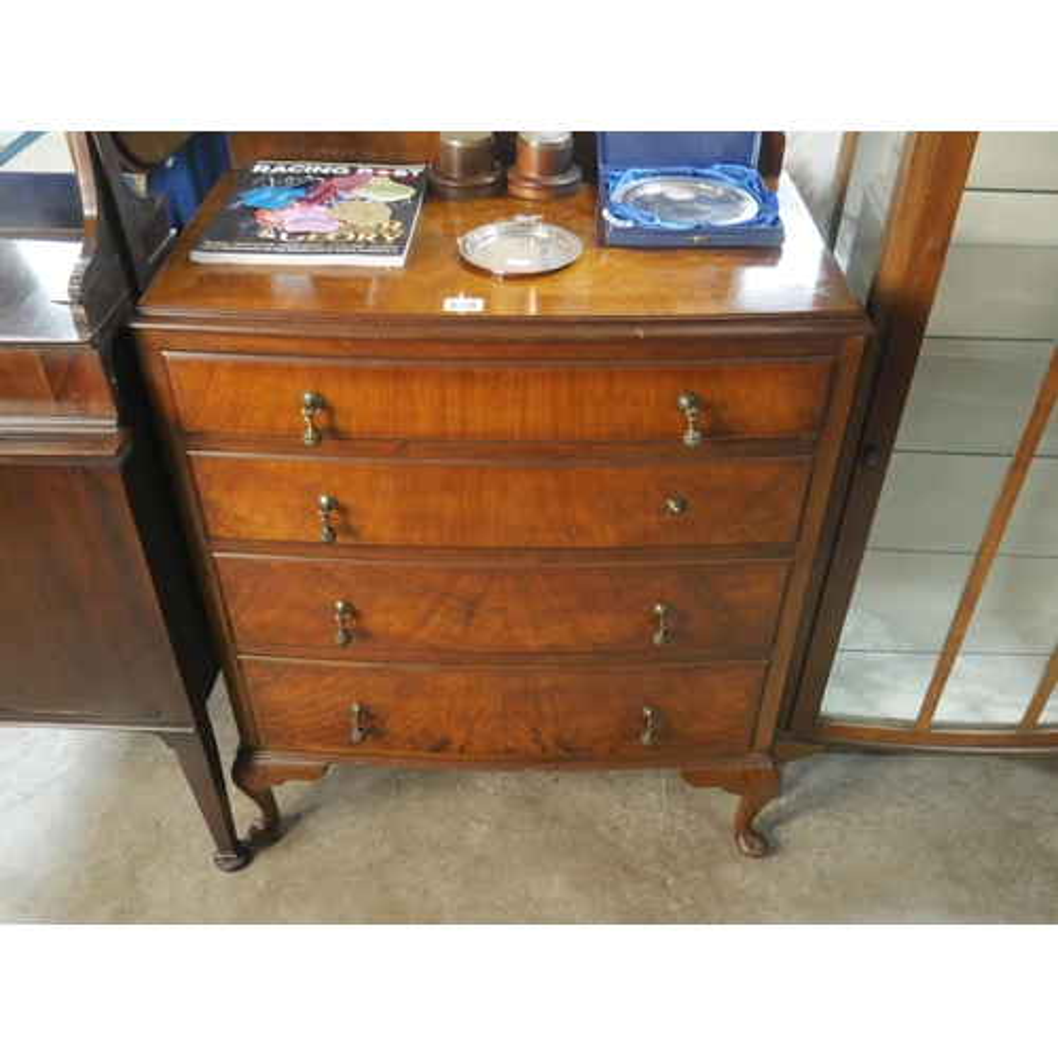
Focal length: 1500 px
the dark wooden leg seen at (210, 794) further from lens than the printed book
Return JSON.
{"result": true}
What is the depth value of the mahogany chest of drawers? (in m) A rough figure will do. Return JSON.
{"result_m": 1.6}
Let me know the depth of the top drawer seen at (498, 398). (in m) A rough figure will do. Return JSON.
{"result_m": 1.5}
